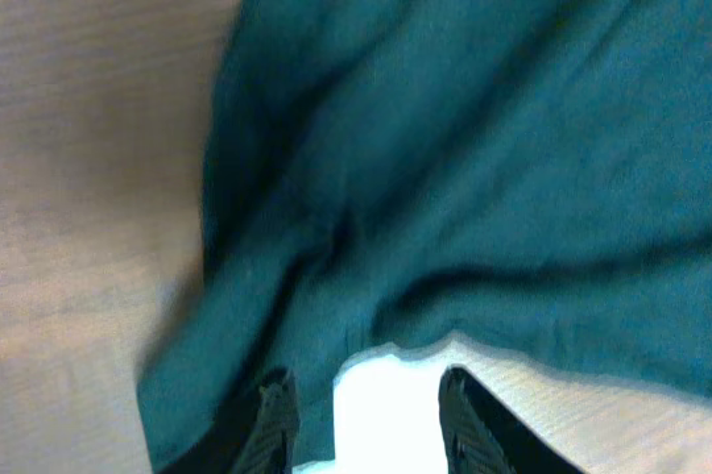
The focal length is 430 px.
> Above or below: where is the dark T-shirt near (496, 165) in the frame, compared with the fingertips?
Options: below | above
above
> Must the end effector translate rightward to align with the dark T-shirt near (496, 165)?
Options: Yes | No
Yes
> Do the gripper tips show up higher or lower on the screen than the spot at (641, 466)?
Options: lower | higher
higher
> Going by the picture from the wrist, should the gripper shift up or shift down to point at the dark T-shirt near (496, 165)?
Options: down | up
up
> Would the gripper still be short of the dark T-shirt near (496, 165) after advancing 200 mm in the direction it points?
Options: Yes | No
No
